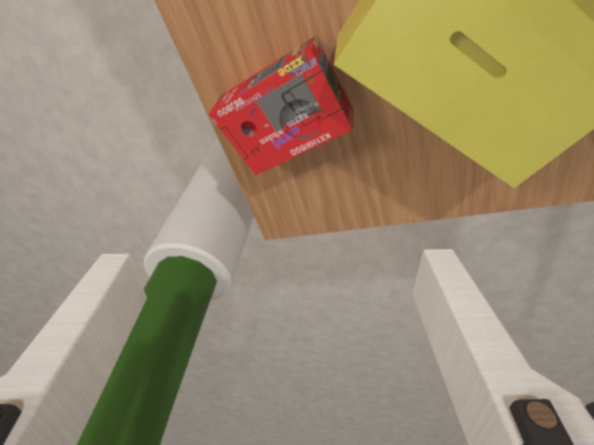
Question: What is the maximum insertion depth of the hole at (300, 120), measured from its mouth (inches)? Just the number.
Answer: 0.2

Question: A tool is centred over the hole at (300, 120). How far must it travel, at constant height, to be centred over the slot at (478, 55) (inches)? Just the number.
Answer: 3.7

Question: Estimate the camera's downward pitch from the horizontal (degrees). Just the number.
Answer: 48

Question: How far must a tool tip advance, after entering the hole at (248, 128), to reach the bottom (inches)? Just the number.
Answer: 0.3

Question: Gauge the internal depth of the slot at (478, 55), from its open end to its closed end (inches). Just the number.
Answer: 0.2

